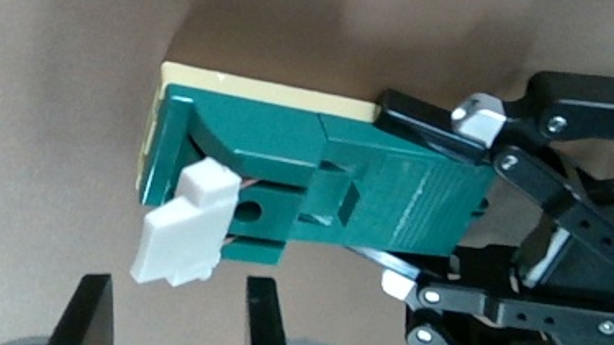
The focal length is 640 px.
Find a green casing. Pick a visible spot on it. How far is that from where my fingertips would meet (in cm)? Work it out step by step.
Where the fingertips would meet: at (181, 314), depth: about 16.4 cm
Green casing: at (338, 180), depth: about 20.5 cm
Forward = object depth - fingertip depth = 20.5 - 16.4 = 4.1 cm
Right of the fingertips: about 4.8 cm
Down from the fingertips: about -2.9 cm
Distance = sqrt(forward^2 + right^2 + down^2) = sqrt(4.1^2 + 4.8^2 + (-2.9)^2) = 6.9 cm
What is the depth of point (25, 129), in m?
0.22
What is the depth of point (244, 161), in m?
0.18
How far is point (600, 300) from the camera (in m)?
0.21
